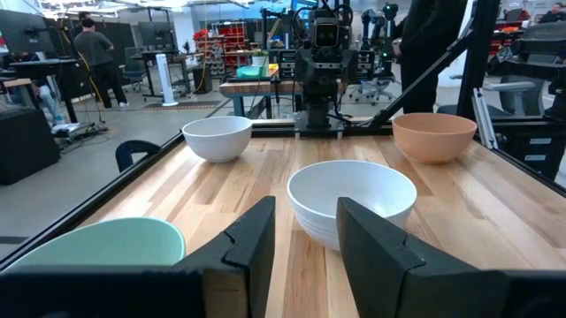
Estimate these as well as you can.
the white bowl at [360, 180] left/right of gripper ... Right.
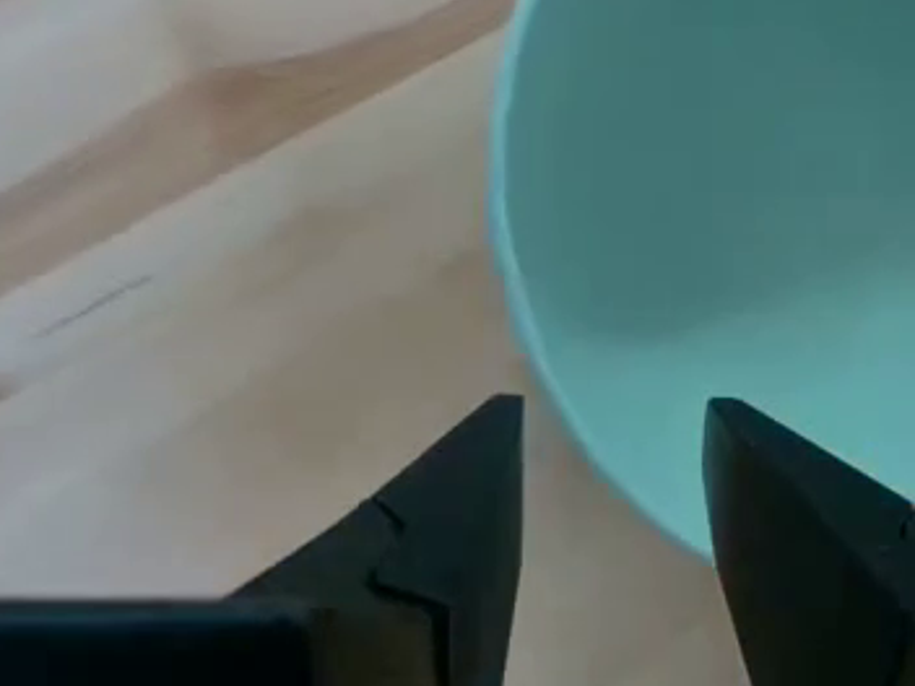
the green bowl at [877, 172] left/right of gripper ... Right.
